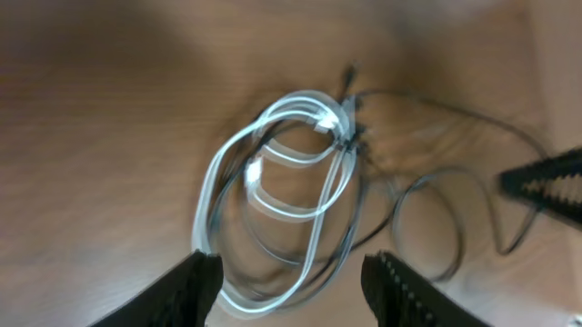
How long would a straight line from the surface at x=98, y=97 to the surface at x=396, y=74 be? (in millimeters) 343
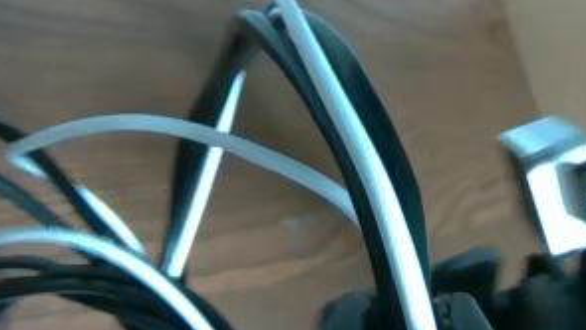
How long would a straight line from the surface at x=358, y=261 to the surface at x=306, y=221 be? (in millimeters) 65
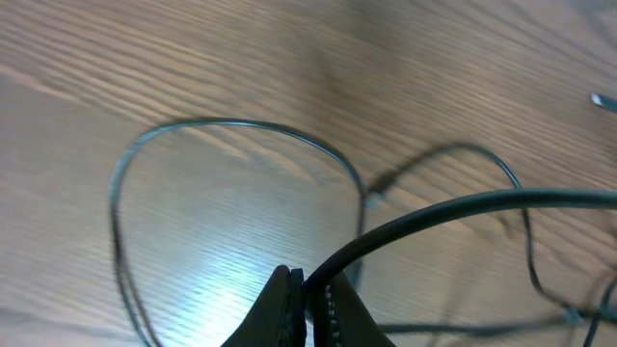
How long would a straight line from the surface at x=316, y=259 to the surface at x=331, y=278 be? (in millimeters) 210
